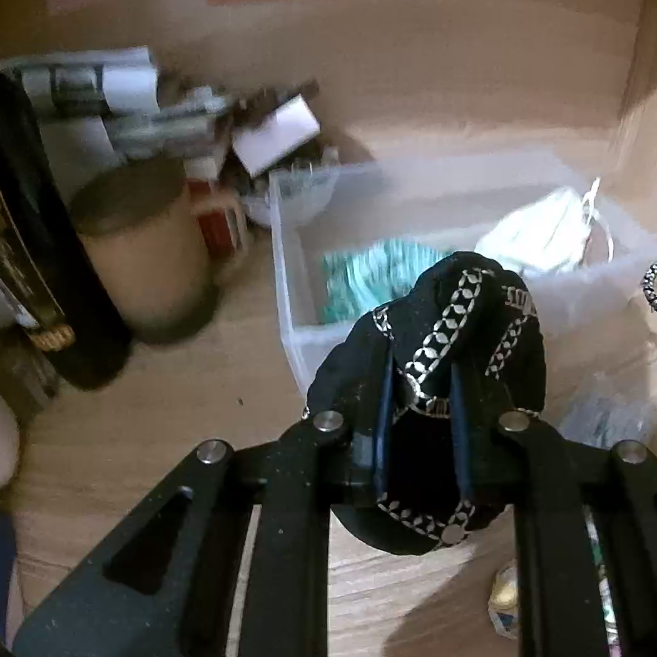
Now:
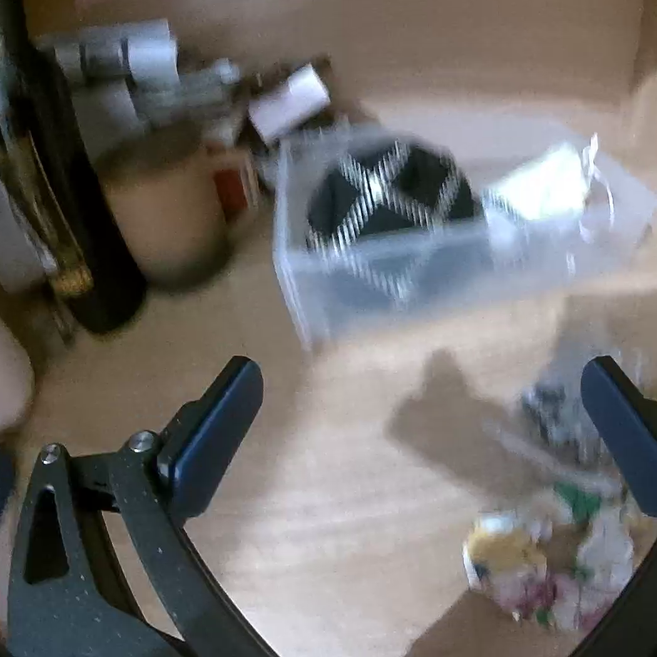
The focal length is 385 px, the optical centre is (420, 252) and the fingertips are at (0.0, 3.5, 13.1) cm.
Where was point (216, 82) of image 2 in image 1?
[199, 112]
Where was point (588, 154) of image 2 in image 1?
[589, 198]
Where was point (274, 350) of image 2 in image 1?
[278, 407]
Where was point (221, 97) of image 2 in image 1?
[203, 129]
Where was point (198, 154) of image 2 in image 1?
[181, 199]
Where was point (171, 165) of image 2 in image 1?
[152, 211]
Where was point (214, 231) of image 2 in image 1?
[201, 281]
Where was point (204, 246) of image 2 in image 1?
[191, 296]
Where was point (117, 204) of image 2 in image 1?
[96, 252]
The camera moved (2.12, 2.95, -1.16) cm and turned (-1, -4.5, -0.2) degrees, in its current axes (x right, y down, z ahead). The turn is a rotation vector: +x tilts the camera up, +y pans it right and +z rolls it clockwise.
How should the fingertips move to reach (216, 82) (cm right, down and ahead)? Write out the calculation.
Same point in image 1: (199, 112)
Lens distortion: too large to triangulate
Depth by eye ≈ 25.0 cm
Right of the camera ≈ -16.0 cm
Down from the camera ≈ -13.3 cm
From the fingertips = (right, down, depth) − fingertips = (-16.0, -13.3, 25.0) − (0.0, 3.5, 13.1) = (-16.0, -16.8, 11.9) cm
Between the fingers? no
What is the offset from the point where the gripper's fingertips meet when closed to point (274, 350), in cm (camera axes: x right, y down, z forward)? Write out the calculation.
Same point in image 1: (278, 407)
Lens distortion: too large to triangulate
Depth by eye ≈ 23.0 cm
Right of the camera ≈ -9.4 cm
Down from the camera ≈ 6.3 cm
From the fingertips = (right, down, depth) − fingertips = (-9.4, 6.3, 23.0) − (0.0, 3.5, 13.1) = (-9.4, 2.8, 9.9) cm
Between the fingers? no
